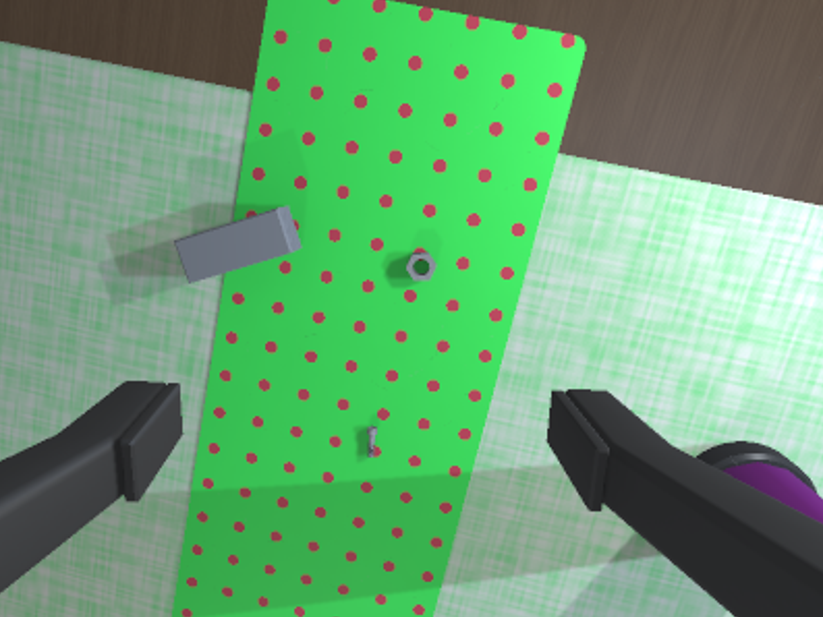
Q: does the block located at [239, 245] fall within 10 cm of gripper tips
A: no
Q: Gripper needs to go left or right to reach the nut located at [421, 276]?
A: right
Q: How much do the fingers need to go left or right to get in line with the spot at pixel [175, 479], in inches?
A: 6.4 to the left
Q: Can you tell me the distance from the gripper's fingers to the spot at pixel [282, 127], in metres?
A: 0.336
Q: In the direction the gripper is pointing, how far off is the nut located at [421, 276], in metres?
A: 0.296
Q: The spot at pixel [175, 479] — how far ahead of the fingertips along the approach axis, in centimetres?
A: 32.2
